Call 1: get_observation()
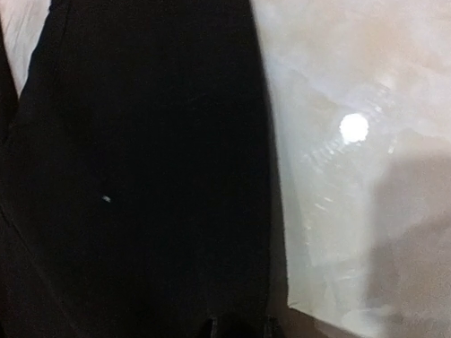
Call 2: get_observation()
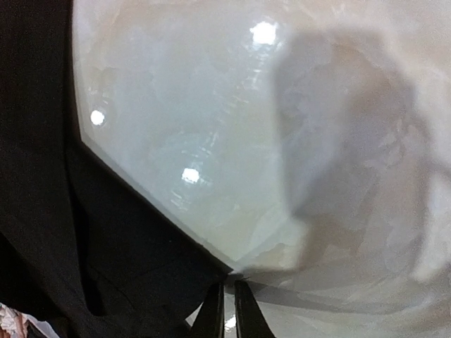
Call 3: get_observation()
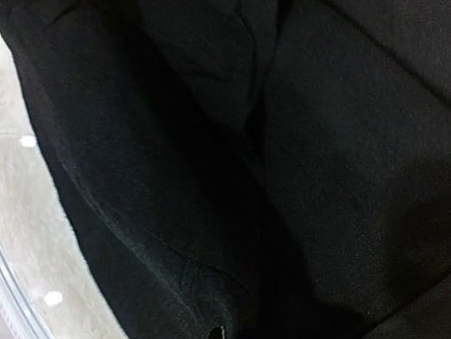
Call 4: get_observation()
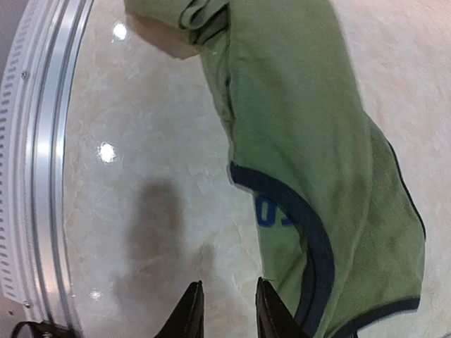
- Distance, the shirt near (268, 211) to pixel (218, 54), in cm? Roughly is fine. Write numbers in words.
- Fourteen centimetres.
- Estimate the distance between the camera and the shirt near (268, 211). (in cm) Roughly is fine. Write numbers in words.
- Twenty centimetres.
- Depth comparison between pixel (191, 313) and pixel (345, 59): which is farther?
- Pixel (345, 59).
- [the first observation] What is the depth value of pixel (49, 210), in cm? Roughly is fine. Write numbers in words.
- Sixteen centimetres.
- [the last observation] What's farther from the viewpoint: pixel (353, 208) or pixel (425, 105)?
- Pixel (425, 105).
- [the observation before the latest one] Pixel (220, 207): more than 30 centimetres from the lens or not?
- No.
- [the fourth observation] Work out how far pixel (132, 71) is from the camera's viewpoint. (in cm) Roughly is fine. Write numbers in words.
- Twenty-one centimetres.
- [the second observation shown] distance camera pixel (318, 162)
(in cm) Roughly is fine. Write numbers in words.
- Seven centimetres.
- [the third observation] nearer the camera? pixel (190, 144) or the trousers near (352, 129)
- The trousers near (352, 129).
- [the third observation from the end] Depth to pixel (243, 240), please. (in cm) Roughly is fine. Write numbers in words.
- Eight centimetres.
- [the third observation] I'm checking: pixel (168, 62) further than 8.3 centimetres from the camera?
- Yes.
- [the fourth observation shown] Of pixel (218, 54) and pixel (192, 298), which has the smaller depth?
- Pixel (192, 298).
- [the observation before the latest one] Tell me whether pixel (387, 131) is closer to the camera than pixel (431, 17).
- No.
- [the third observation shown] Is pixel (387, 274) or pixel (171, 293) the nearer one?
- Pixel (387, 274).
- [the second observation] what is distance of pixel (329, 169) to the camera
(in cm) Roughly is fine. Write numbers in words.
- Seven centimetres.
